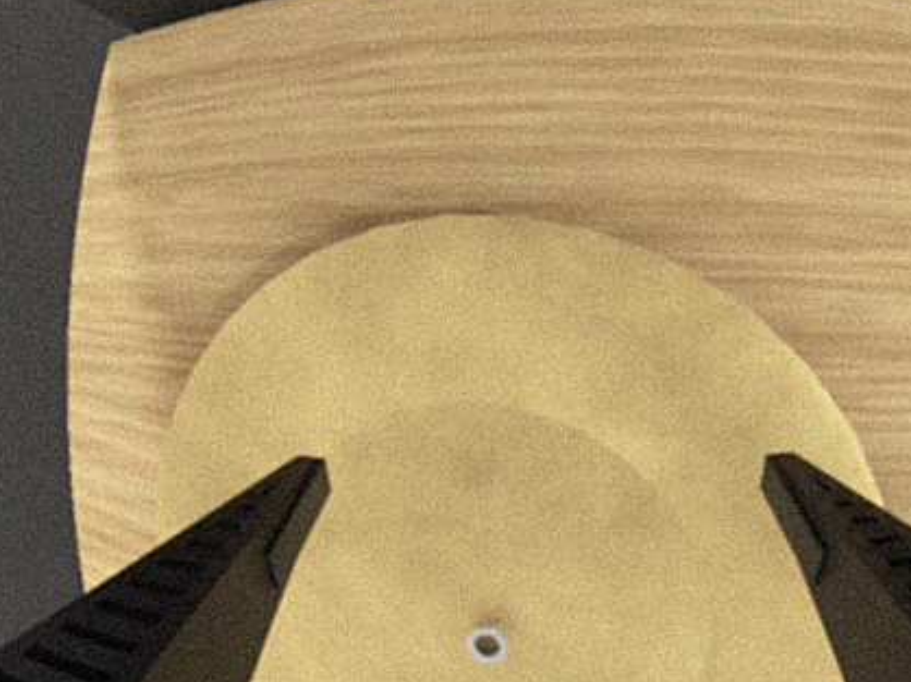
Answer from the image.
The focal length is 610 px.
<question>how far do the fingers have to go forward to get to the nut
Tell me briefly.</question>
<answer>About 4.4 centimetres, forward only.</answer>
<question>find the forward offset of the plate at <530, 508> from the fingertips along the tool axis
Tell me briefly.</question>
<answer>6.1 centimetres more.</answer>
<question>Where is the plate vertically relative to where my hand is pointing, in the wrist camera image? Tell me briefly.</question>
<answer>Approximately 5.3 centimetres down.</answer>
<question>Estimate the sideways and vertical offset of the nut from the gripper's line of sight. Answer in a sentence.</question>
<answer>Shift it 2.0 centimetres to the left and 10.0 centimetres down.</answer>
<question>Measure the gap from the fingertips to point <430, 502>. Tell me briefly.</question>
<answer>9.4 centimetres, roughly.</answer>
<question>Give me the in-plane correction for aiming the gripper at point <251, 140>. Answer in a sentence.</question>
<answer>I'd say 11.5 centimetres to the left and 5.8 centimetres up.</answer>
